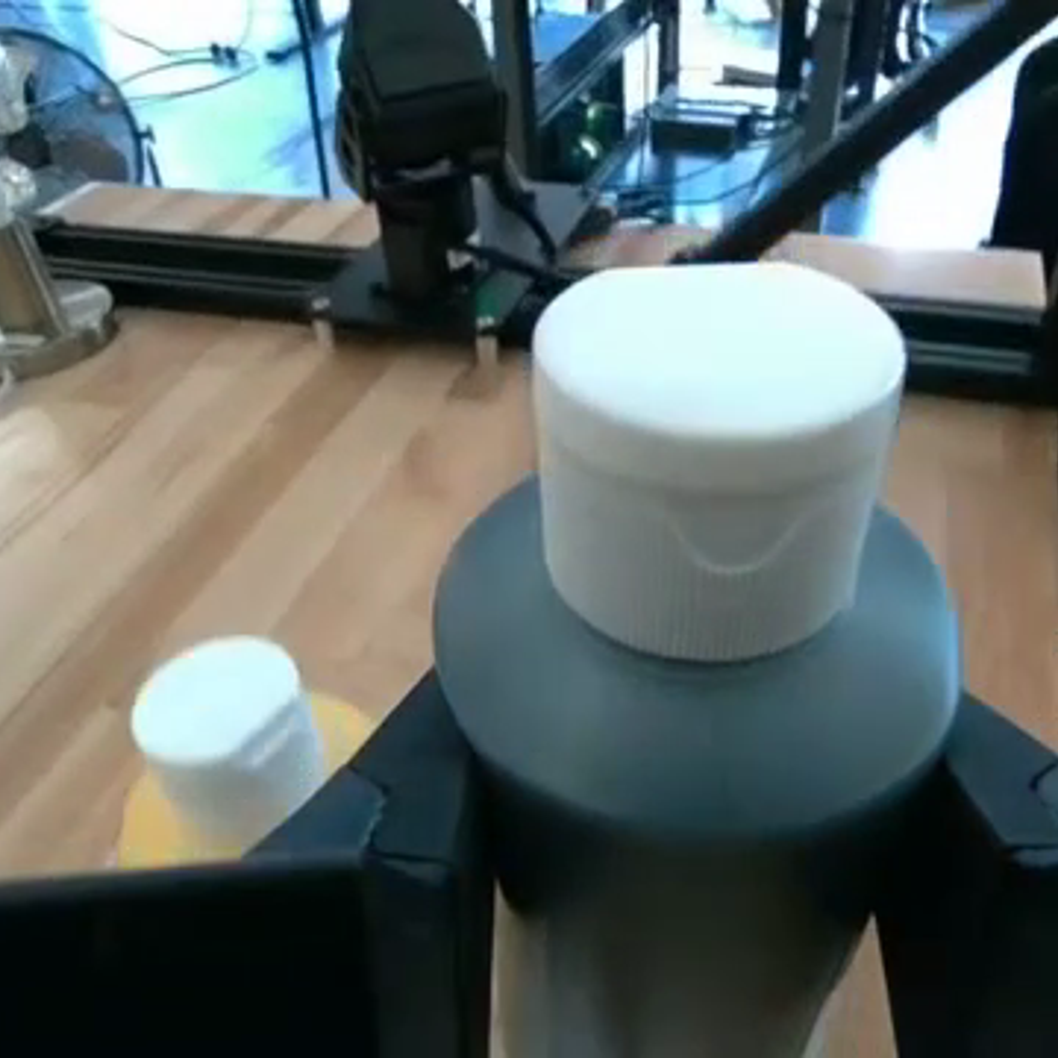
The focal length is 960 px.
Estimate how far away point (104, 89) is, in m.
2.65
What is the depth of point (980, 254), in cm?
63.4
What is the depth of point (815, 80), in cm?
172.7
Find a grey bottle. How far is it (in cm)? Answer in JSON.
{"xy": [695, 692], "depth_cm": 7.5}
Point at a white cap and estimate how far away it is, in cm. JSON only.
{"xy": [718, 456], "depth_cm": 6.3}
